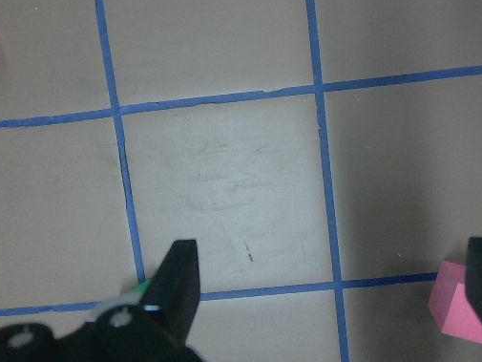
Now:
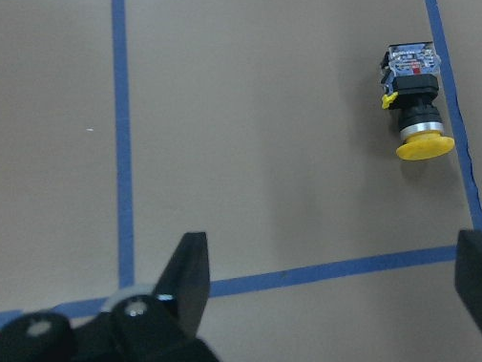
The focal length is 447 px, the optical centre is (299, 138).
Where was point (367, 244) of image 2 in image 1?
[456, 61]
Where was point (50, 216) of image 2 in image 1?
[268, 40]
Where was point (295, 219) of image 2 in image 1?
[412, 44]
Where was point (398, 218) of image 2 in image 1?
[478, 45]
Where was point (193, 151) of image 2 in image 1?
[350, 0]
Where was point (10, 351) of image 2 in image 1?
on the gripper
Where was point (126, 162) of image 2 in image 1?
[310, 8]
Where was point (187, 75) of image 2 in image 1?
out of view
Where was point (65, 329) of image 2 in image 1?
on the gripper
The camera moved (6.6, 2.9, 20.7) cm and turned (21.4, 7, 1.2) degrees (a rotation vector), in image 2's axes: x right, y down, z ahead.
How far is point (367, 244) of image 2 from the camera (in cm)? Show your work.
In image 1: (456, 61)
Lens distortion: small
Without the rotation = (456, 61) rotated by (-21.4, -7, -1.2) degrees = (397, 227)
Disparity in x = 397 - 367 = 30 px
Pixels from centre = 397 - 299 = 98 px
Depth = (focal length * move right - pixels from centre * move ahead) / disparity = (447 * 6.6 - 98 * 20.7) / 30 = (2950.2 - 2028.6) / 30 = 921.6 / 30 = 30.7 cm
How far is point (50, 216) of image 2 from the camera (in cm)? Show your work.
In image 1: (268, 40)
Lens distortion: small
Without the rotation = (268, 40) rotated by (-21.4, -7, -1.2) degrees = (212, 210)
Disparity in x = 212 - 50 = 162 px
Pixels from centre = 212 - 299 = -87 px
Depth = (focal length * move right - pixels from centre * move ahead) / disparity = (447 * 6.6 - (-87) * 20.7) / 162 = (2950.2 - (-1800.9)) / 162 = 4751.1 / 162 = 29.3 cm
